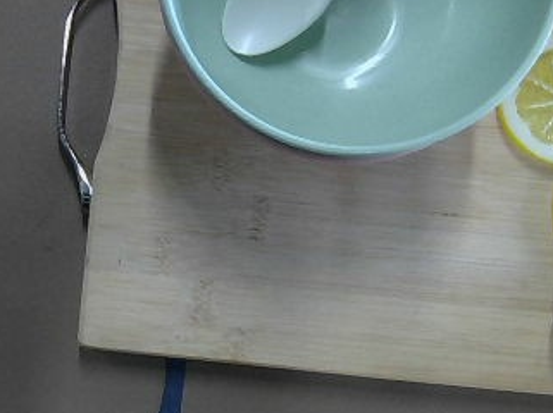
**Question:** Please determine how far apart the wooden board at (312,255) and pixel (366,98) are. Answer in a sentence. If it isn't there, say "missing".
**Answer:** From the wooden board at (312,255) to pixel (366,98) it is 6.9 cm.

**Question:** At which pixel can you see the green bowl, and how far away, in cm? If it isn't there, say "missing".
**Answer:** (364,4), 33.3 cm

